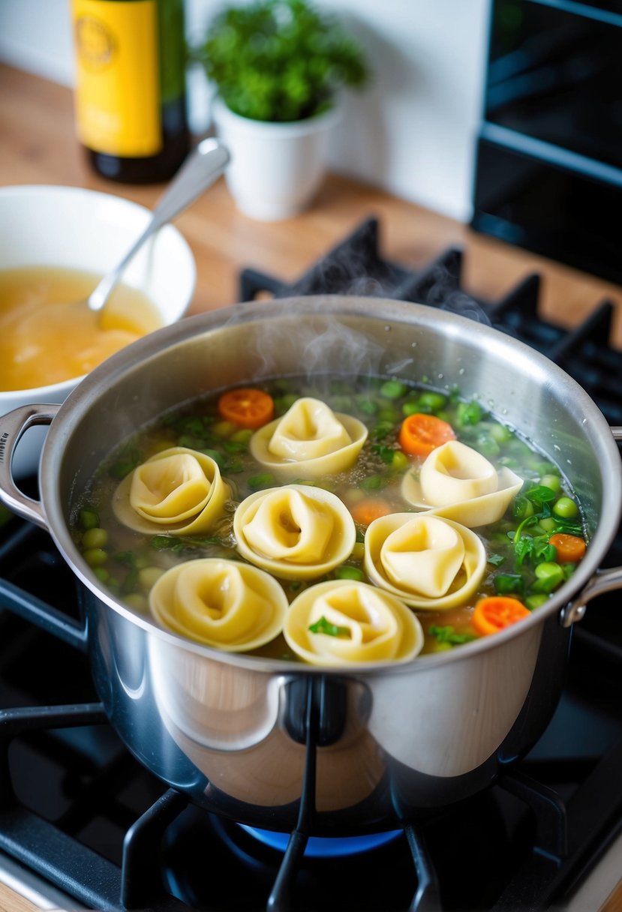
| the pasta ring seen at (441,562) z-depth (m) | 0.689 |
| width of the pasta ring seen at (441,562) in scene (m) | 0.053 |
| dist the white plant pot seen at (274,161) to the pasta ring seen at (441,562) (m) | 0.372 |
